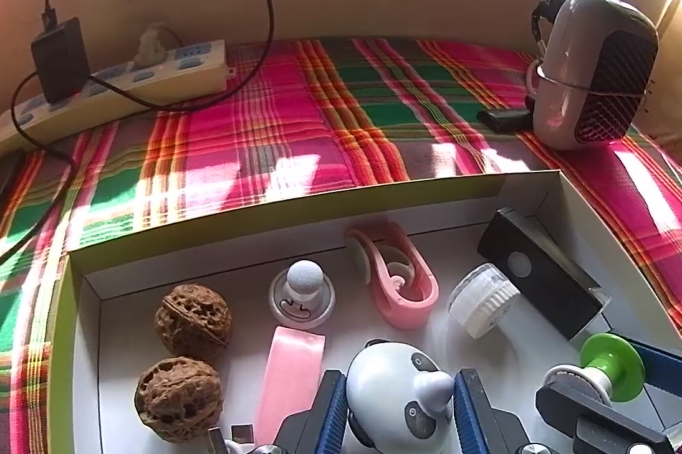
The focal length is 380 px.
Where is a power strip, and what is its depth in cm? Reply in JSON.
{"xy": [138, 81], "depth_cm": 22.1}
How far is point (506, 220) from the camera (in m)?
0.17
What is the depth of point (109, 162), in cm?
19.6
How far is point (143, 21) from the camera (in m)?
0.26
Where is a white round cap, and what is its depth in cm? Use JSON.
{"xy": [484, 299], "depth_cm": 14.3}
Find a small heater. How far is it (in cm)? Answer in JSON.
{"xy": [593, 69], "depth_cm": 20.8}
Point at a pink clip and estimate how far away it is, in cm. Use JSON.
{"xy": [399, 274], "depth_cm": 15.6}
